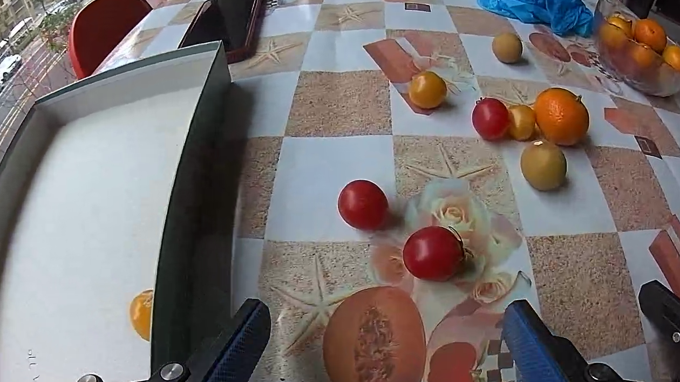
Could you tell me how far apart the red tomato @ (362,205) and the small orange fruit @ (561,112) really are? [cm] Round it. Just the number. 13
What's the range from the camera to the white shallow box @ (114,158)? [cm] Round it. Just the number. 17
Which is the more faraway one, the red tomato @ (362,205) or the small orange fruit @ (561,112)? small orange fruit
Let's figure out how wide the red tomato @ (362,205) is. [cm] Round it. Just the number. 2
